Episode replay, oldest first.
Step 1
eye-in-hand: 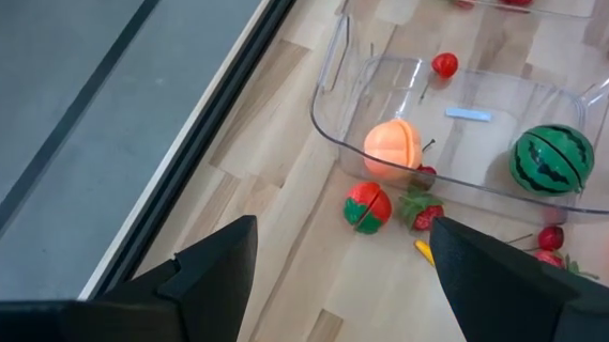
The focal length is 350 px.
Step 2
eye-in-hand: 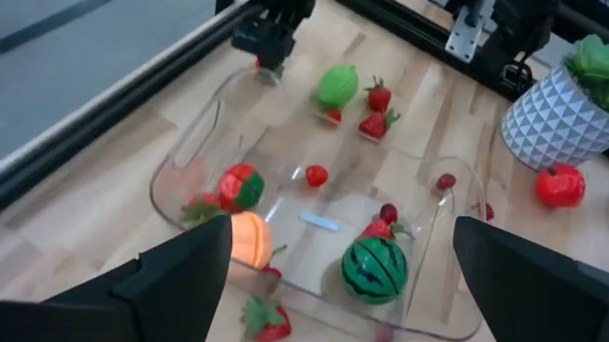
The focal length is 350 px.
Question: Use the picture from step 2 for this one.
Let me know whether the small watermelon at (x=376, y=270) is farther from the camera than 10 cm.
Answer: Yes

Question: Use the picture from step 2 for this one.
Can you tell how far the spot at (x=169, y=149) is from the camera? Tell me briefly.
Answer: The spot at (x=169, y=149) sits about 37.4 cm away.

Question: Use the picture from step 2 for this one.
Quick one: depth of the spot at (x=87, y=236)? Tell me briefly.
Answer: Looks like 30.6 cm.

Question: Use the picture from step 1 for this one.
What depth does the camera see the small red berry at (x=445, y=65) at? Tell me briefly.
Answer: The small red berry at (x=445, y=65) sits about 35.1 cm away.

